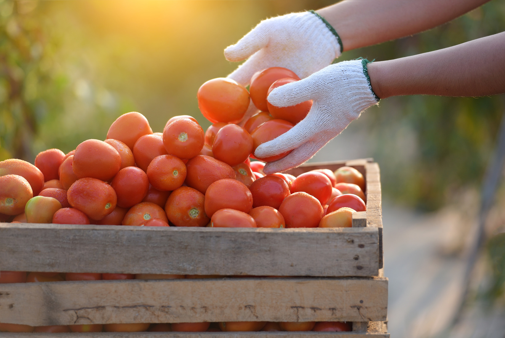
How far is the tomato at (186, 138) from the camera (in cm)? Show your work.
Opposite edges: (162, 138), (204, 138)
Physical span ≈ 5.2 cm
Span in pixels = 204 - 162 = 42 px
Focal length ≈ 1480 px
Depth = focal length × physical span / span in pixels = 1480 × 5.2 / 42 = 183.2 cm
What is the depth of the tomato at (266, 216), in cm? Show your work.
Opposite edges: (249, 214), (282, 215)
Physical span ≈ 4.0 cm
Span in pixels = √((282 - 249)² + (215 - 214)²) = 33 px
Depth = focal length × physical span / span in pixels = 1480 × 4.0 / 33 = 179.4 cm
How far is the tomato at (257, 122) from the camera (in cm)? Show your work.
Opposite edges: (244, 128), (269, 112)
Physical span ≈ 3.8 cm
Span in pixels = √((269 - 244)² + (128 - 112)²) = 30 px
Depth = focal length × physical span / span in pixels = 1480 × 3.8 / 30 = 187.5 cm
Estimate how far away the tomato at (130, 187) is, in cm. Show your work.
Opposite edges: (129, 166), (129, 207)
Physical span ≈ 5.0 cm
Span in pixels = 207 - 166 = 41 px
Depth = focal length × physical span / span in pixels = 1480 × 5.0 / 41 = 180.5 cm
